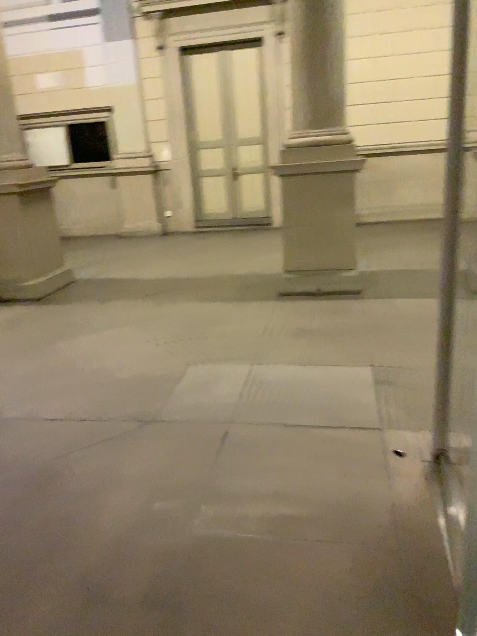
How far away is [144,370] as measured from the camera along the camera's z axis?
12.8 feet

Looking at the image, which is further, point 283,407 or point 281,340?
point 281,340

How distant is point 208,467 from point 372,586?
3.34 ft

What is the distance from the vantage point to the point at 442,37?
2.79m

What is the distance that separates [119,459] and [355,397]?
4.77 feet

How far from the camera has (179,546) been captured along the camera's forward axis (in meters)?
2.12

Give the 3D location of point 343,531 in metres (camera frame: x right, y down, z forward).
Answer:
(0.43, 0.89, 2.14)

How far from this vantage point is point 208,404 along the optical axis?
330 cm

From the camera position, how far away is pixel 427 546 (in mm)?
2014

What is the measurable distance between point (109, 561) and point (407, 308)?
3416mm

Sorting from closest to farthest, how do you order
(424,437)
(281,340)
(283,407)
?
(424,437), (283,407), (281,340)

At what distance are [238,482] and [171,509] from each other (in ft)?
1.14

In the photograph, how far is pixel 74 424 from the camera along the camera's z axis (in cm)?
317

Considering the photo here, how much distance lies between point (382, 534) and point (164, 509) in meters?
0.94

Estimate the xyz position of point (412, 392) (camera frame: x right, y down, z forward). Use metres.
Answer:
(1.08, 0.50, 3.26)

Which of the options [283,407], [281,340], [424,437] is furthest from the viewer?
[281,340]

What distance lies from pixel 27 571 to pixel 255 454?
1.17m

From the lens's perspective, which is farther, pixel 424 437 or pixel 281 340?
pixel 281 340

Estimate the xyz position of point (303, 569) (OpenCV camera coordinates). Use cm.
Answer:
(25, 97, 197)

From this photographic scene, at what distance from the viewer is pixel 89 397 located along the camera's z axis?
11.6 ft

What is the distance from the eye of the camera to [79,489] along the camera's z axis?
254 centimetres

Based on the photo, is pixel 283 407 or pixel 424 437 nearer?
pixel 424 437

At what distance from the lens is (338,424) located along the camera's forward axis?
295 centimetres
